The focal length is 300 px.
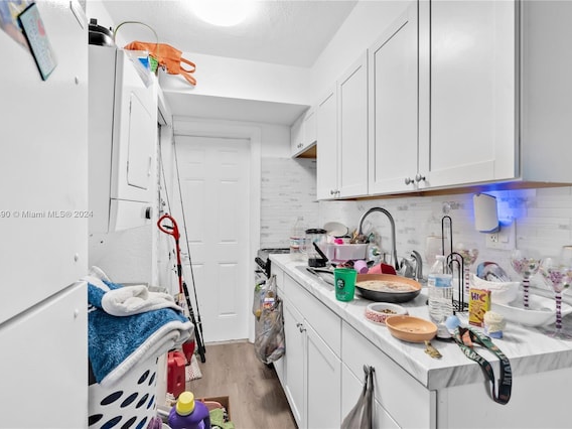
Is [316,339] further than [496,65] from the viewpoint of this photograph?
Yes

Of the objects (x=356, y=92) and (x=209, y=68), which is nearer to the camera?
(x=356, y=92)

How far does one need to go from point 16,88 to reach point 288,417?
6.93ft

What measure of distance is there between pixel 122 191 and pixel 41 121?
62 cm

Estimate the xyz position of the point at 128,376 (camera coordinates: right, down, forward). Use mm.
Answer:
(-427, 438, 808)

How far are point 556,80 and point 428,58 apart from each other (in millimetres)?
421

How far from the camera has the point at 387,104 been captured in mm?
1407

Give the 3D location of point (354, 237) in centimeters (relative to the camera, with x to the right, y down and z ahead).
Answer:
(48, 16, 209)

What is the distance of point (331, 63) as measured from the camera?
2.24 m

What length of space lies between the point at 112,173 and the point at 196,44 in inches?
68.8

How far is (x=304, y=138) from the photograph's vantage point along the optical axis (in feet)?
8.68

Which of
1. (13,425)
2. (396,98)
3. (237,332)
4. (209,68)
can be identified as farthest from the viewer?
(237,332)

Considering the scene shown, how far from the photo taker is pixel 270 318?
6.81ft

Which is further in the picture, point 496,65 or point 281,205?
point 281,205

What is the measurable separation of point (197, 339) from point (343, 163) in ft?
6.31

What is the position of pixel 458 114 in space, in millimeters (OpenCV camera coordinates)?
(577, -334, 996)

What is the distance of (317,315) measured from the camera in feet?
4.64

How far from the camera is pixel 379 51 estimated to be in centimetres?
147

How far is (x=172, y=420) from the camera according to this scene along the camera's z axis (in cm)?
107

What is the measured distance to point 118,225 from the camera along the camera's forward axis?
1.02 m

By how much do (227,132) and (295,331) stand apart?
2.02 metres

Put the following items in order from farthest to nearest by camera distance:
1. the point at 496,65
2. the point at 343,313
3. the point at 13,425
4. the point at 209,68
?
1. the point at 209,68
2. the point at 343,313
3. the point at 496,65
4. the point at 13,425

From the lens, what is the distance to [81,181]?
59cm
